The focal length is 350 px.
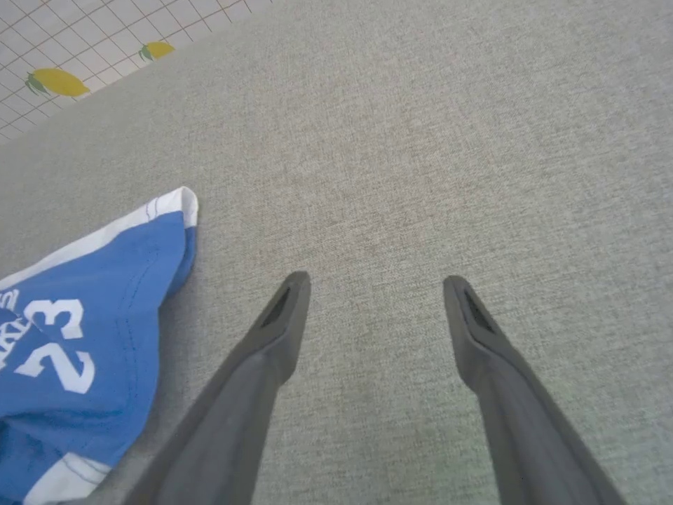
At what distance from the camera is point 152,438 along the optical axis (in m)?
0.148

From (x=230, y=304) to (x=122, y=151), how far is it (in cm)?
16.4

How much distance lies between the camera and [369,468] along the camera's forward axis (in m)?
0.115

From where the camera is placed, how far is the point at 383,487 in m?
0.112

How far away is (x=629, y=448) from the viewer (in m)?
0.092

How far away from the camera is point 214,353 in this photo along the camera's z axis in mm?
152

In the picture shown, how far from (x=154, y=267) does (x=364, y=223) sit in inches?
3.91

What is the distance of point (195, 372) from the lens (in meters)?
0.152

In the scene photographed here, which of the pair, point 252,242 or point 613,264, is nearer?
point 613,264

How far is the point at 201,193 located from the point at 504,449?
0.599ft

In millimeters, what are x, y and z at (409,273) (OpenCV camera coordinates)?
(29, 8, 134)

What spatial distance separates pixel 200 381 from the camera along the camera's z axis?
0.149 metres

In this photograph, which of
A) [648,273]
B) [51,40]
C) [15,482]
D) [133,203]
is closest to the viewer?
[648,273]

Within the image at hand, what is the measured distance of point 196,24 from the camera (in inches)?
28.91

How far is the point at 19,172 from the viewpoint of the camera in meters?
0.304

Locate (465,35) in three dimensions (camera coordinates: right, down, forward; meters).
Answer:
(0.068, -0.116, 0.177)

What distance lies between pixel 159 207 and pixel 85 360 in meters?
0.080

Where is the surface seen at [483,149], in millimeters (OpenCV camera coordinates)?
(63, -44, 143)

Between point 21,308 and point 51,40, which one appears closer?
point 21,308

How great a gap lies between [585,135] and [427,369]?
0.113 meters

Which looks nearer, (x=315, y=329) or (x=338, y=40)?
(x=315, y=329)

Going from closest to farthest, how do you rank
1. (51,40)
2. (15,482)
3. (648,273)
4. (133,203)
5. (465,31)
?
(648,273)
(15,482)
(465,31)
(133,203)
(51,40)

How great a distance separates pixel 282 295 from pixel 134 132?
22.7 centimetres
